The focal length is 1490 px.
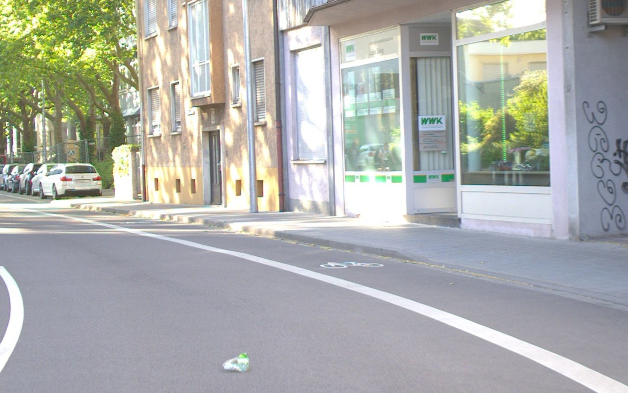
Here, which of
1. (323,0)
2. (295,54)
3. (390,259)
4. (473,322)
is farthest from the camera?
(295,54)

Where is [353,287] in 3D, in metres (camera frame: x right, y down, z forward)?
(0.41, 0.92, 15.23)

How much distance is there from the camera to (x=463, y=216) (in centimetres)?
2359

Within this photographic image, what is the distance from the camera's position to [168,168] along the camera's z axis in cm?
4549

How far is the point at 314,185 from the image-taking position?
3142 cm

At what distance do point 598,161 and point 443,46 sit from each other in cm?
664

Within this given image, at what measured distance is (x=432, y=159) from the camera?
25.7 metres

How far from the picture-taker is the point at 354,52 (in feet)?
93.6

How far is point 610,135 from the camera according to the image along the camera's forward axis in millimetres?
19431

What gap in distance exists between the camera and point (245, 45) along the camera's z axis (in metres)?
36.1

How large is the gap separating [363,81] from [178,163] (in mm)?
16852

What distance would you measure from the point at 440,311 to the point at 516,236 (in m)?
7.58

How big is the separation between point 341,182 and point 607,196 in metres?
10.5

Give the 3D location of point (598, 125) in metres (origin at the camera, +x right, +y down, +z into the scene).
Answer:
(3.72, -0.92, 19.37)

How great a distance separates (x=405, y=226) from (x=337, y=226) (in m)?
1.47

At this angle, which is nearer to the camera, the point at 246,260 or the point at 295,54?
the point at 246,260

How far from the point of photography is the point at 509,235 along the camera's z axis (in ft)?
67.1

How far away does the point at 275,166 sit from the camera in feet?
111

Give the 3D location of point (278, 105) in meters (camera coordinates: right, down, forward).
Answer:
(-0.80, -2.02, 33.48)

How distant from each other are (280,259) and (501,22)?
550cm

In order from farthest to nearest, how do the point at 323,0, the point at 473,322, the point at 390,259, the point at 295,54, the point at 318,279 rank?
the point at 295,54 > the point at 323,0 > the point at 390,259 > the point at 318,279 > the point at 473,322

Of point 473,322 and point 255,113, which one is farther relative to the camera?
point 255,113

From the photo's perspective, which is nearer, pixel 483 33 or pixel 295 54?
pixel 483 33
